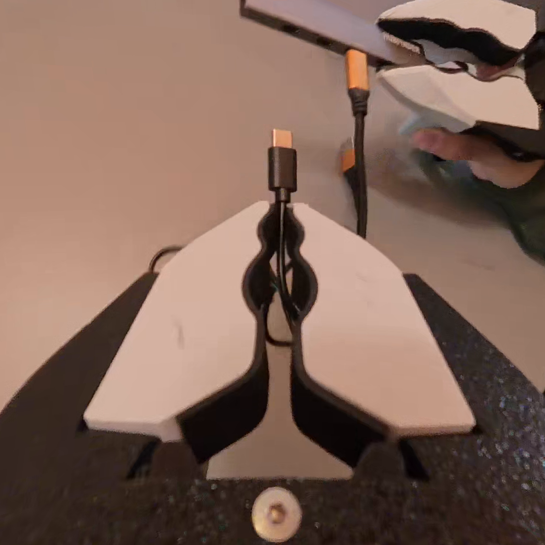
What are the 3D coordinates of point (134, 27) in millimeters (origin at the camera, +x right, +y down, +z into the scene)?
(-107, -192, 297)

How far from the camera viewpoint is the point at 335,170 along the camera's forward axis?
30.6 cm

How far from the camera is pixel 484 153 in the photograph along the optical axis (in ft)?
0.787

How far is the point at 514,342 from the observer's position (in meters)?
0.305

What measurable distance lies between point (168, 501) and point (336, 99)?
1.060ft

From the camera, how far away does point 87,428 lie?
6.5cm

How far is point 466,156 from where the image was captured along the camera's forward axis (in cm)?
24.2

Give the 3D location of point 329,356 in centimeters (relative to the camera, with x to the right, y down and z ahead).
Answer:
(1.1, 1.5, 7.5)

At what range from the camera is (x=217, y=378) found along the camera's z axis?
72 mm

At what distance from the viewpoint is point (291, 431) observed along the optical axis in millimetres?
264

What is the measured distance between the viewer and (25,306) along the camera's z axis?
0.817ft

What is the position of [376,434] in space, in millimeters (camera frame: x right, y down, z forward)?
(17, 25, 65)

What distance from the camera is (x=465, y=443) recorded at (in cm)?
6.3
